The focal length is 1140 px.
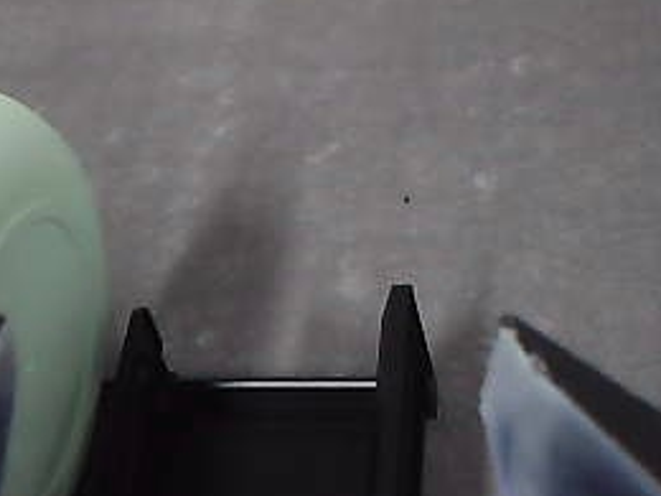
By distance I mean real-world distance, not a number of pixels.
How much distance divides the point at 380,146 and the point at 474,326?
128 mm

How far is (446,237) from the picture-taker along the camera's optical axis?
571mm

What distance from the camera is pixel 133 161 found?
0.646 meters

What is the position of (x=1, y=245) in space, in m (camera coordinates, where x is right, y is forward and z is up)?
(-0.108, 0.371, 0.001)

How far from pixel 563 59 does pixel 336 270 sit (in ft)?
0.590

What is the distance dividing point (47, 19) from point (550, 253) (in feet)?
1.268

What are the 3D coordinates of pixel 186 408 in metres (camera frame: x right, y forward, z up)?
(-0.064, 0.519, -0.071)

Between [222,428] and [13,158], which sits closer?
[13,158]

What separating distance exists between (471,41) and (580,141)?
10.0 cm

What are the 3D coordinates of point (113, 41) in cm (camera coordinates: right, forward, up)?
(-13.9, 71.9, 13.2)

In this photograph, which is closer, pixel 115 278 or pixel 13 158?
pixel 13 158

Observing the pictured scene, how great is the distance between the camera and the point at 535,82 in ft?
2.049

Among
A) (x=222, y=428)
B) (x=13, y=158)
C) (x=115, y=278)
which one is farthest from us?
(x=115, y=278)

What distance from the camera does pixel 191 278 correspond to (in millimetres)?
584

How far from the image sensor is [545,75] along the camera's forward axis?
2.057 ft

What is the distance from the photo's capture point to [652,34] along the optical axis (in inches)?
24.87

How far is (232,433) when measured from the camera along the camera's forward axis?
0.515 meters

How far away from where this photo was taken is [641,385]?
19.69 inches

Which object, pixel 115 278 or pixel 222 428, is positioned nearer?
pixel 222 428

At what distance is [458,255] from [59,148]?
0.727 ft

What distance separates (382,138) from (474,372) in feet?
0.514

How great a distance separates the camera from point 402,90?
64.2cm

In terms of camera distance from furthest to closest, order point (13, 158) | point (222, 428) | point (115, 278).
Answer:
point (115, 278)
point (222, 428)
point (13, 158)
